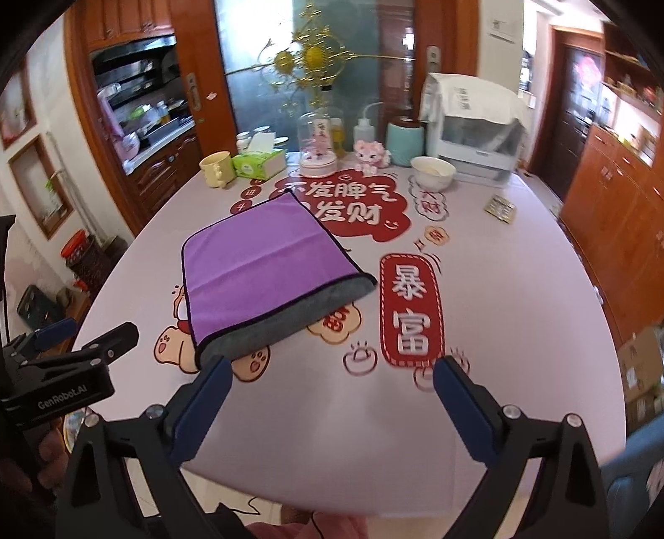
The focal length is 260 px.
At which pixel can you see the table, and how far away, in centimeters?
(520,290), 37.9 centimeters

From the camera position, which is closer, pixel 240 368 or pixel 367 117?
pixel 240 368

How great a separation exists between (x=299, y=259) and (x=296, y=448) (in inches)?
11.95

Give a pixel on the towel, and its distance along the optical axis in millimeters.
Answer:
(265, 269), 438 millimeters

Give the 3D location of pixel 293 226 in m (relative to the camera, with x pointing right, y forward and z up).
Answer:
(-0.078, 0.513, 0.088)

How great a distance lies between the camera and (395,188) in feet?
1.999

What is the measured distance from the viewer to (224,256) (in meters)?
0.465

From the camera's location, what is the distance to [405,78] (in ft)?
1.985

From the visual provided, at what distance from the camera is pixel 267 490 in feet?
0.689

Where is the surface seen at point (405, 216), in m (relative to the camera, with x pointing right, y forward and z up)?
(0.158, 0.527, 0.115)

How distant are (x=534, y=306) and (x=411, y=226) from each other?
0.293m

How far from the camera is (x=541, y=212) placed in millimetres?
545

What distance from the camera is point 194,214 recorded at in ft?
1.960

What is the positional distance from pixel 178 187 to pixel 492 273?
1916 mm

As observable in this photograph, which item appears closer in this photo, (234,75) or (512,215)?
(512,215)

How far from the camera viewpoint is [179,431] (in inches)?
2.29

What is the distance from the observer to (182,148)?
4.951ft

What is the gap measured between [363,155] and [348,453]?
0.665 metres

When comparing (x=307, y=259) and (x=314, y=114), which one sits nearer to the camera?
(x=307, y=259)
